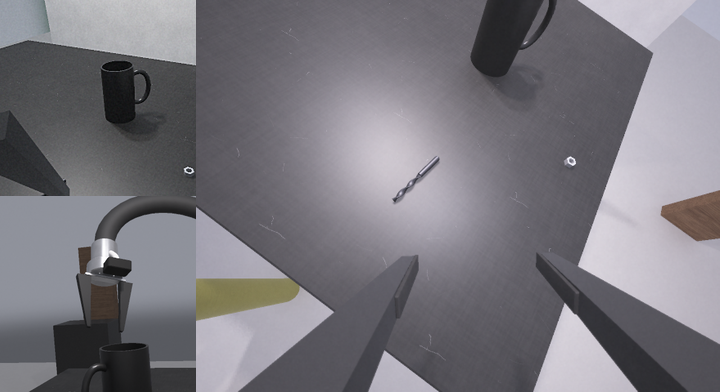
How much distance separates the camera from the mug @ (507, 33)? Approximately 10.7 in
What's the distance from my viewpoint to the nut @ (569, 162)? Approximately 11.9 in
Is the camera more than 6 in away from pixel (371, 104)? Yep
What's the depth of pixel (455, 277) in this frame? Approximately 8.3 in
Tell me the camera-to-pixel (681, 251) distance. Approximately 56.2 in
